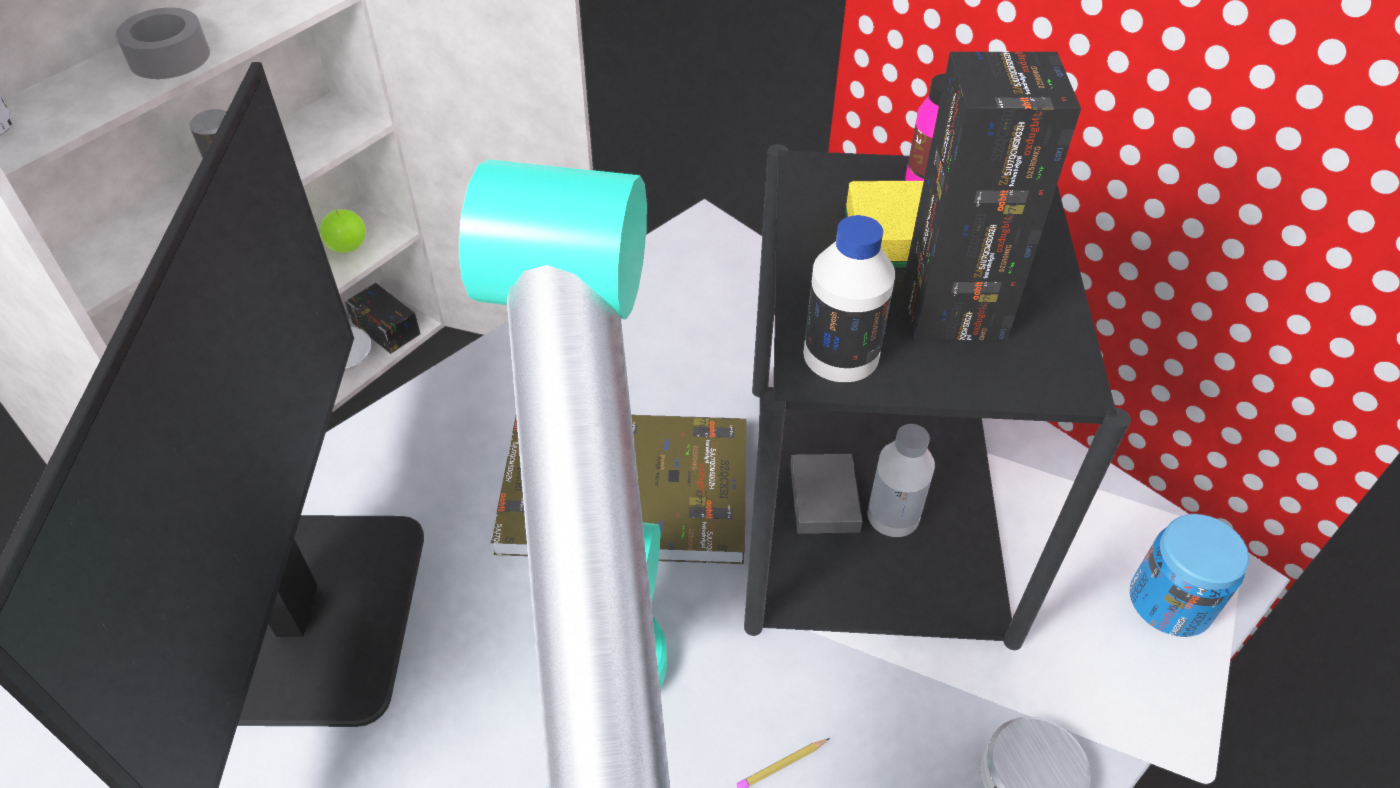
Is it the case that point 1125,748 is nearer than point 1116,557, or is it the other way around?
point 1125,748

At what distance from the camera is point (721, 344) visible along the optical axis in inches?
49.42

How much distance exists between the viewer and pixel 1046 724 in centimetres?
91.5

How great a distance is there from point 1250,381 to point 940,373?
70.2cm

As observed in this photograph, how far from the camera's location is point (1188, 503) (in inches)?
57.80

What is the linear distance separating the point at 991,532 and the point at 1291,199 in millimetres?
482

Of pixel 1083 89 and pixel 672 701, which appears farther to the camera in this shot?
pixel 1083 89

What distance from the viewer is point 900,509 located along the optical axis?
3.395 ft

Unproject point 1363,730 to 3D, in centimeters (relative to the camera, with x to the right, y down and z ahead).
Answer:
(105.1, 53.3, 170.1)

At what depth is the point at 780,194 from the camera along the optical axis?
0.919 metres

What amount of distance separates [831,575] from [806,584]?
27mm

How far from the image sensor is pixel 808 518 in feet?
3.477

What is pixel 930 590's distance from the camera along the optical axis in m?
1.031

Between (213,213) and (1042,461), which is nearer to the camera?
(213,213)

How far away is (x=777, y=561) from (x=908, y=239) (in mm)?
366

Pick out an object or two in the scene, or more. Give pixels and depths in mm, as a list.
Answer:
- bottle [849, 302]: 718 mm
- monitor [207, 500]: 773 mm

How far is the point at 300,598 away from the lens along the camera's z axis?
3.227 feet

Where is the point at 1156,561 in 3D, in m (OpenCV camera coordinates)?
(0.413, 0.152, 0.972)
